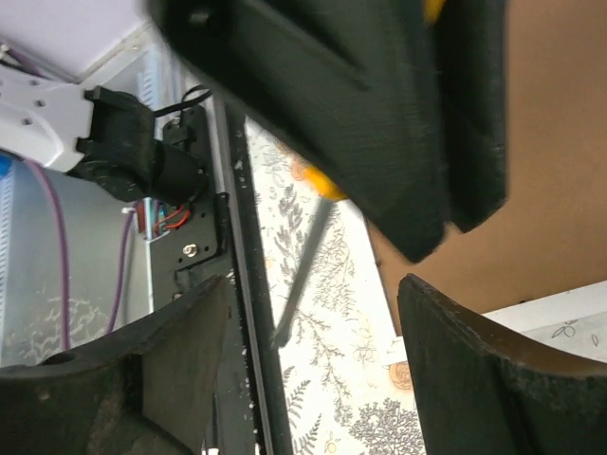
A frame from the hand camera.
Q: If I'm looking through this camera, how far away is pixel (79, 176)?
A: 38.1 cm
B: 20.5 cm
A: A
Q: Now find how far pixel (70, 327) is from pixel (482, 146).
A: 60.6 cm
B: 132.1 cm
A: A
Q: Measure pixel (340, 67) to pixel (276, 72), straight line.
A: 2.0 cm
Q: Depth of pixel (276, 72) from the viewer?
A: 5.6 cm
B: 9.2 cm
A: B
Q: Is pixel (482, 146) at a shallower depth than pixel (411, 350)?
A: No
B: Yes
A: B
Q: Please verify whether the lens is less than 94 cm from pixel (70, 327).
A: No
B: Yes
A: B
Q: What's the camera depth reading for pixel (581, 132)?
A: 27.2 cm
B: 41.4 cm
A: A
